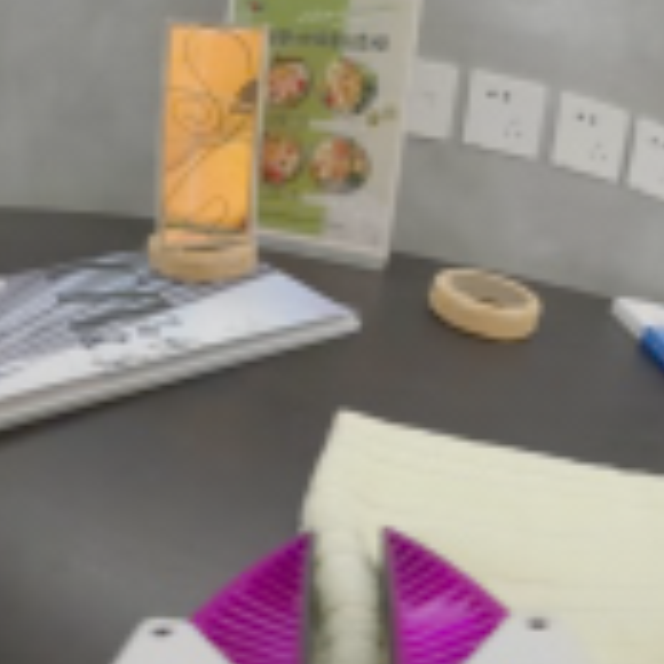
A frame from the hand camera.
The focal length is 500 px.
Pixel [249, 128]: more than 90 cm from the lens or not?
no
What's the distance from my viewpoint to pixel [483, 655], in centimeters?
about 8.4 cm
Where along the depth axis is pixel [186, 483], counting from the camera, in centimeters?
about 22.8 cm
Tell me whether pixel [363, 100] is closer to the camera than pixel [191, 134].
no
